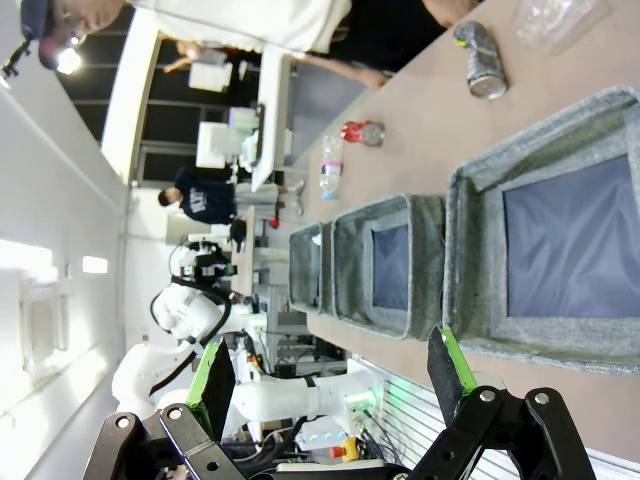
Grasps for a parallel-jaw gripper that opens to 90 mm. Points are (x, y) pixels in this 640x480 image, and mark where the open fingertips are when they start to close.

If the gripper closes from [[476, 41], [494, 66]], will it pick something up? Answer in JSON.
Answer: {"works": false, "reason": "too_narrow"}

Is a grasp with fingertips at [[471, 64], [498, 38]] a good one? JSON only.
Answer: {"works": true}

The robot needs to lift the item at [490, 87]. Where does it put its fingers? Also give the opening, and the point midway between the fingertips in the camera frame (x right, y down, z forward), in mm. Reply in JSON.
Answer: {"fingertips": [[459, 52], [495, 27]], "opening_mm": 85, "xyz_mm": [228, -305, 435]}

